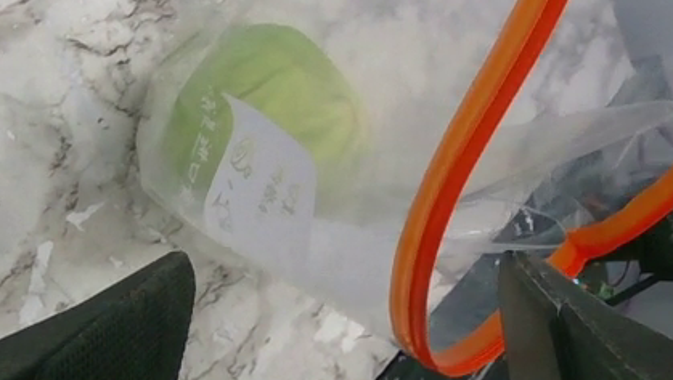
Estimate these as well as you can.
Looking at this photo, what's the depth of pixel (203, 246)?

35.2 cm

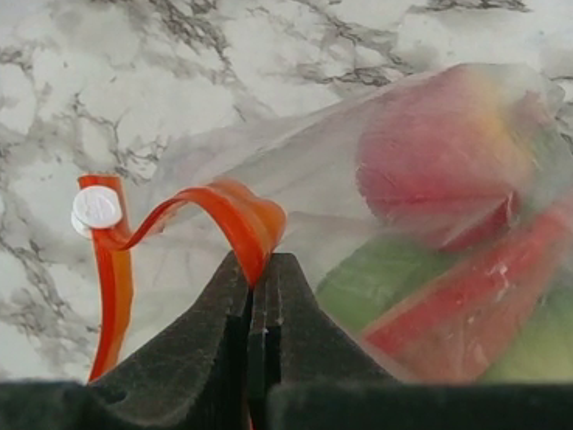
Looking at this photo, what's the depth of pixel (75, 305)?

48.5 cm

